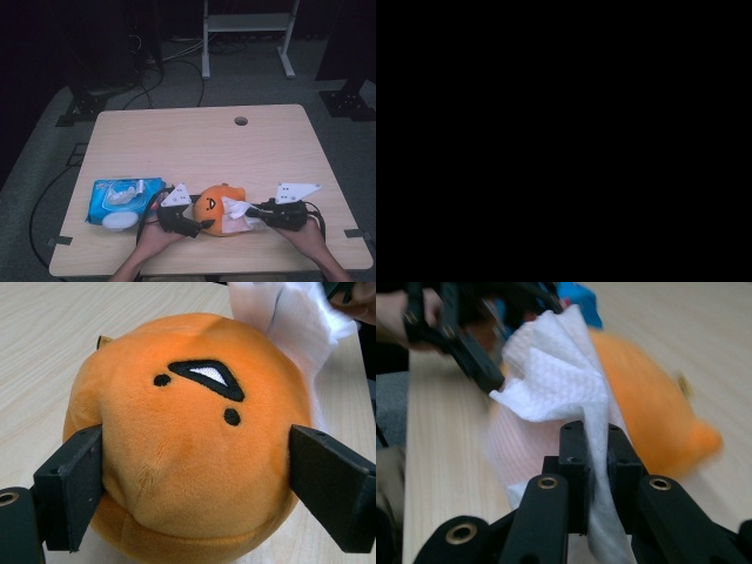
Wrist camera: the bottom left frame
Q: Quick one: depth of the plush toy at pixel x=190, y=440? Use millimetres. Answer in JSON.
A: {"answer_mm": 76}
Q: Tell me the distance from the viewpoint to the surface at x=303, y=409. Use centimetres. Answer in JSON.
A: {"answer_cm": 10}
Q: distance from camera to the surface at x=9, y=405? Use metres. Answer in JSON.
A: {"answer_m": 0.20}
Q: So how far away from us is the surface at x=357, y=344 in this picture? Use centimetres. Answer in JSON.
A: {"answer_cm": 34}
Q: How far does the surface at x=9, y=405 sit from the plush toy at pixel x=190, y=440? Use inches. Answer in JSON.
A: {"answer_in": 7}
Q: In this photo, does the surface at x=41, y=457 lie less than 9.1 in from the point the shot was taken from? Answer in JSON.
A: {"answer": true}
